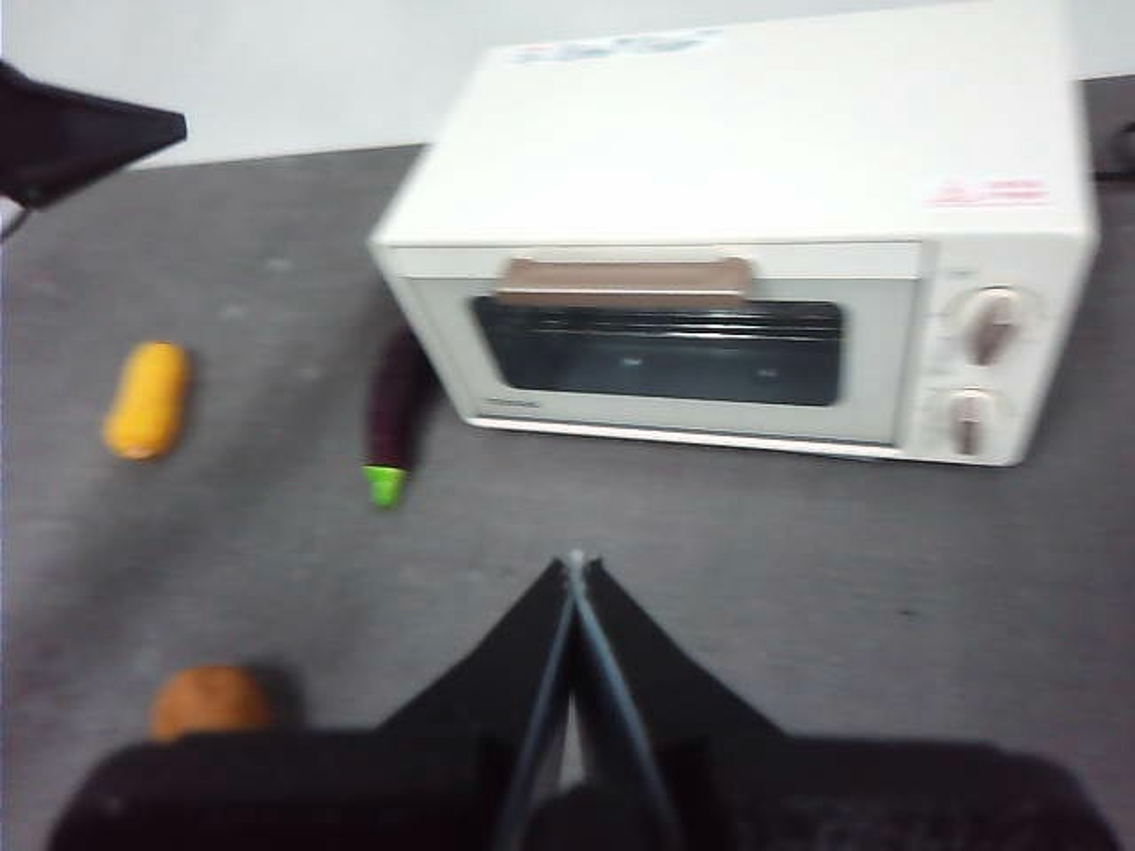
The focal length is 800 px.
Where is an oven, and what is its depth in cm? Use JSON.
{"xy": [745, 178], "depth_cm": 41.6}
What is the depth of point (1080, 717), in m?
0.416
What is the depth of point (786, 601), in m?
0.484
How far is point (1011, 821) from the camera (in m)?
0.053
